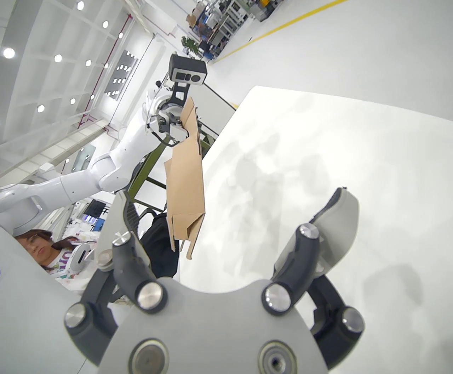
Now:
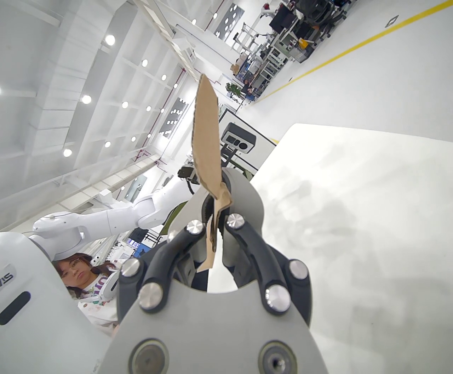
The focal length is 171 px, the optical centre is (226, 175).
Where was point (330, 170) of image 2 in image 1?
[284, 129]
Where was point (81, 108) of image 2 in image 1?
[3, 64]
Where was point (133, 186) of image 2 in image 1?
[80, 158]
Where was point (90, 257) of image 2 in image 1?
[49, 232]
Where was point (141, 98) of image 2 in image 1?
[77, 49]
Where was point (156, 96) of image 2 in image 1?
[97, 47]
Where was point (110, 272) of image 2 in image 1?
[74, 245]
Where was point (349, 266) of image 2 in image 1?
[296, 201]
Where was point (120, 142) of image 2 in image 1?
[56, 106]
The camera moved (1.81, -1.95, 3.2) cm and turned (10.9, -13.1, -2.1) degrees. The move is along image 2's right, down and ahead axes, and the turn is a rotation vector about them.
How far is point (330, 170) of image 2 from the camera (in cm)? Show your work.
Match in image 1: (284, 129)
Lens distortion: small
With the camera's turn undone = (284, 129) rotated by (-10.9, 13.1, 2.1) degrees = (331, 163)
Shift in y = 163 - 170 = -7 px, too small to triangulate
Depth by eye ≈ 34.8 cm
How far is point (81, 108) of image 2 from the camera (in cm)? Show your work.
Match in image 1: (3, 64)
Lens distortion: too large to triangulate
Depth by eye ≈ 405.9 cm
